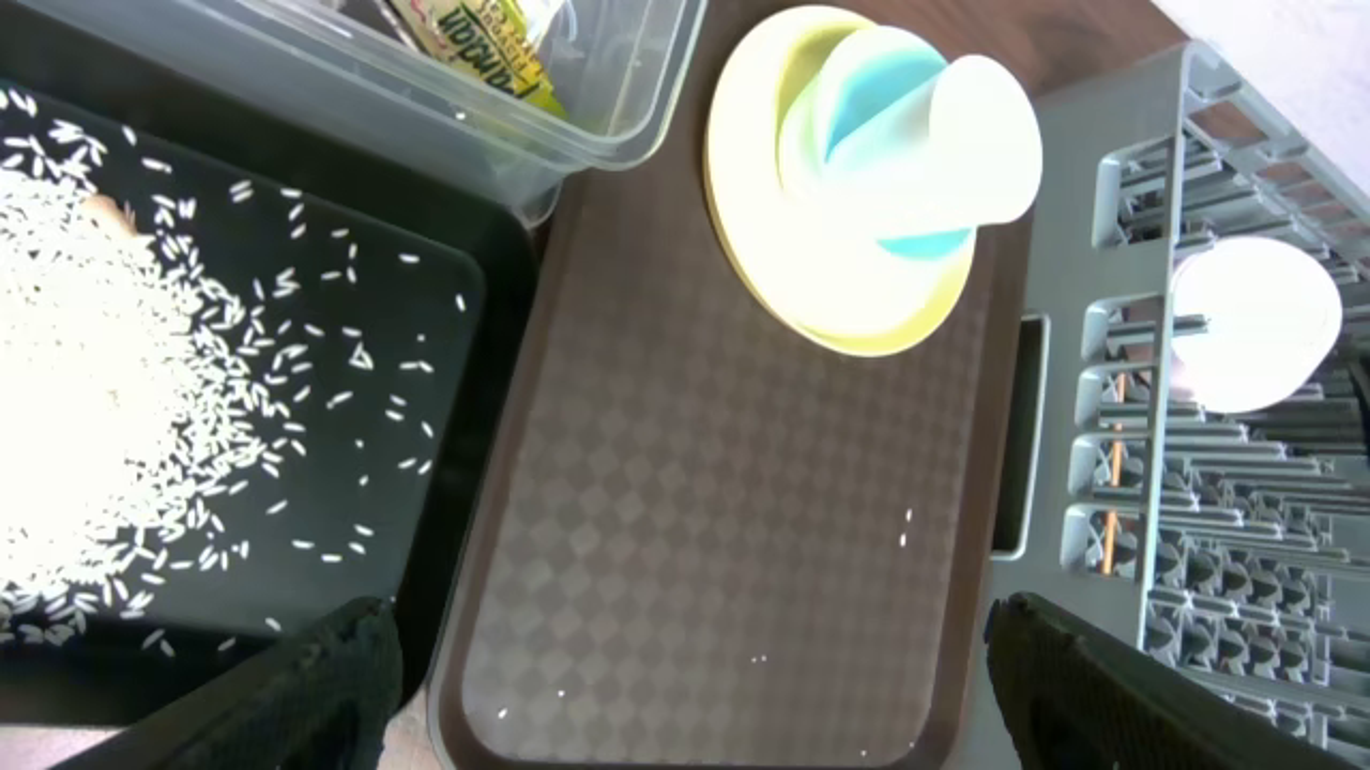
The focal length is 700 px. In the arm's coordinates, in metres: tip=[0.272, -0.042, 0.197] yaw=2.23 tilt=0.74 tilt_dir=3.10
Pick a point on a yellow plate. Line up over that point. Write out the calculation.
Yellow plate: pixel (829, 296)
Where the gripper would land: (422, 511)
Gap right in the image ≈ 0.200 m
Gap up in the image ≈ 0.107 m
Image right, in the arm's axes = (cos(yaw), sin(yaw)) = (cos(2.23), sin(2.23)) = (-0.612, 0.790)
Image up, in the arm's axes = (-sin(yaw), cos(yaw)) = (-0.790, -0.612)
Move = gap right * image right + gap up * image up = 0.200 * (-0.612, 0.790) + 0.107 * (-0.790, -0.612) = (-0.207, 0.093) m
Target = tip + move = (0.272, -0.042) + (-0.207, 0.093) = (0.065, 0.051) m
Distance to move = sqrt((-0.207)^2 + 0.093^2) = 0.227 m
Lined up to begin with (within 0.02 m)? 0.227 >= 0.02, so no
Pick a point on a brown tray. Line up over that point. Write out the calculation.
Brown tray: pixel (701, 619)
Where the gripper would land: (422, 511)
Gap right in the image ≈ 0.127 m
Gap up in the image ≈ -0.054 m
Image right, in the arm's axes = (cos(yaw), sin(yaw)) = (cos(2.23), sin(2.23)) = (-0.612, 0.790)
Image up, in the arm's axes = (-sin(yaw), cos(yaw)) = (-0.790, -0.612)
Move = gap right * image right + gap up * image up = 0.127 * (-0.612, 0.790) + (-0.054) * (-0.790, -0.612) = (-0.035, 0.133) m
Target = tip + move = (0.272, -0.042) + (-0.035, 0.133) = (0.237, 0.091) m
Distance to move = sqrt((-0.035)^2 + 0.133^2) = 0.138 m
Lined up to begin with (within 0.02 m)? 0.138 >= 0.02, so no
